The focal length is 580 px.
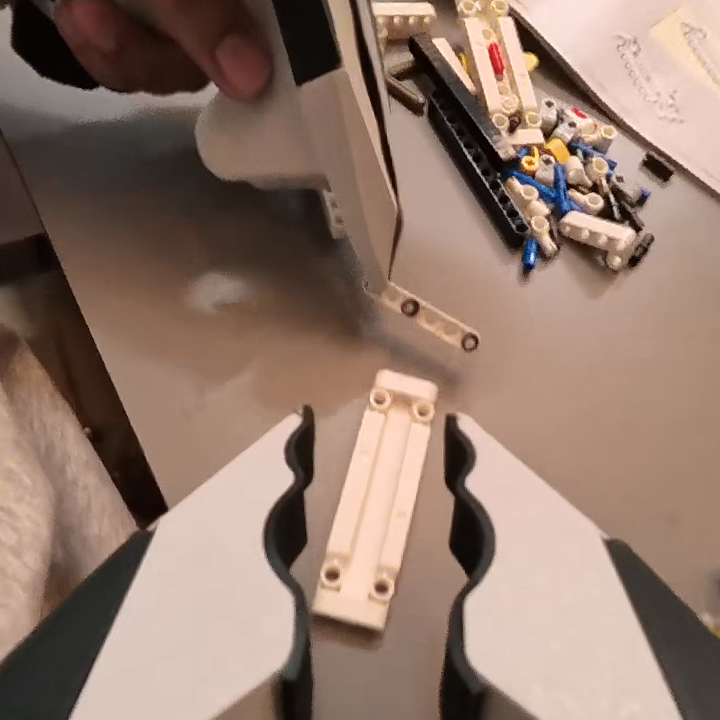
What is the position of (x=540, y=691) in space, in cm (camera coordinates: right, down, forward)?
(2.2, 4.0, 6.1)

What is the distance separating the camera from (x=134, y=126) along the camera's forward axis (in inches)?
10.76

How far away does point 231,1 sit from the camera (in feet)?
0.61

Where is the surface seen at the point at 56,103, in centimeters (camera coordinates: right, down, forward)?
(-12.8, -10.3, 27.6)

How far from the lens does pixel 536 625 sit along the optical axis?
7.1cm

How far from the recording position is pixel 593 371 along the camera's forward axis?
227 millimetres

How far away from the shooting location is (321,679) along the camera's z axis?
0.16 metres

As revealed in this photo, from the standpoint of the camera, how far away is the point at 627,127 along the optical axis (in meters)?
0.30

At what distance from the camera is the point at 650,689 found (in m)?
0.06

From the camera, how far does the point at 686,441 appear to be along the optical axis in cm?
21.3

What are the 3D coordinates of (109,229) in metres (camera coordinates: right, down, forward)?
(-0.097, -0.046, 0.243)

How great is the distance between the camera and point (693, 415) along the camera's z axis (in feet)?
0.72

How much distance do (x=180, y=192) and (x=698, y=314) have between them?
222 mm
